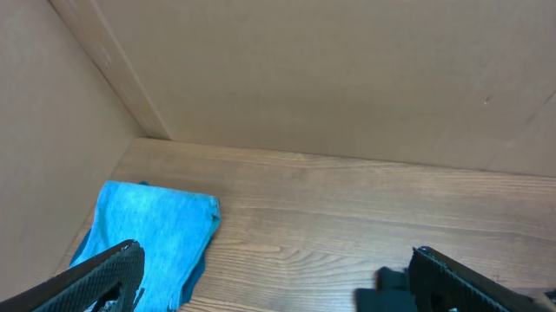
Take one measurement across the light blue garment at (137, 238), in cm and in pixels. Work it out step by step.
Physical span ≈ 21.6 cm
Edge pixels: (94, 221), (196, 262)
Apparent span = √((196 − 94)² + (262 − 221)²) = 110 px
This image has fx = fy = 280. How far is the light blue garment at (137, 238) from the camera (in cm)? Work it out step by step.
Depth = focal length × physical span / apparent span = 280 × 21.6 / 110 = 55.0 cm
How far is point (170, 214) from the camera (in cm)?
56.2
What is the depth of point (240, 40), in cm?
50.1
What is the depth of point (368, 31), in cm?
45.4
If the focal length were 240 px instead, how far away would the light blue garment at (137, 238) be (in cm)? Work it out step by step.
Depth = focal length × physical span / apparent span = 240 × 21.6 / 110 = 47.1 cm
